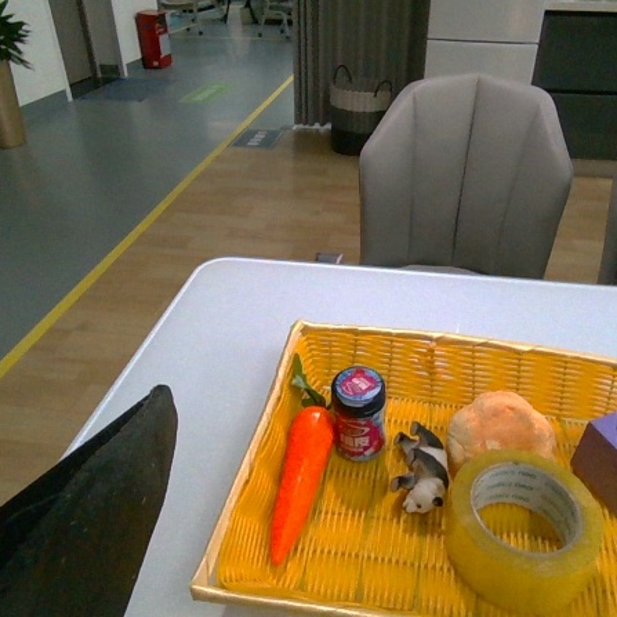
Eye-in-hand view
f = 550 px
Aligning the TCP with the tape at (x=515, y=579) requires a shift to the right.
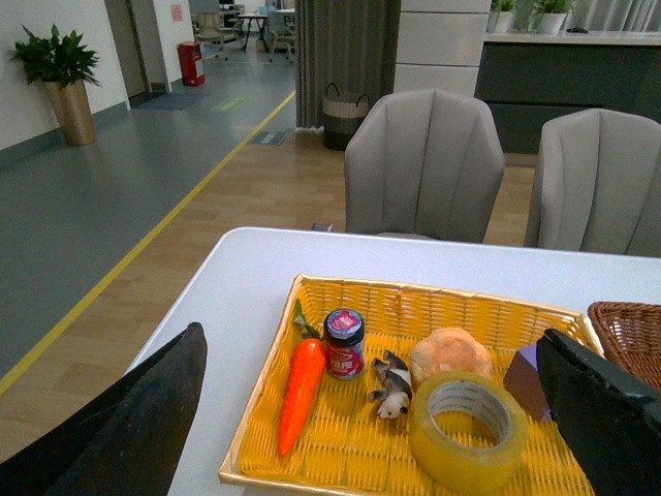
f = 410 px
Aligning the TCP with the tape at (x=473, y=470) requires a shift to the right.
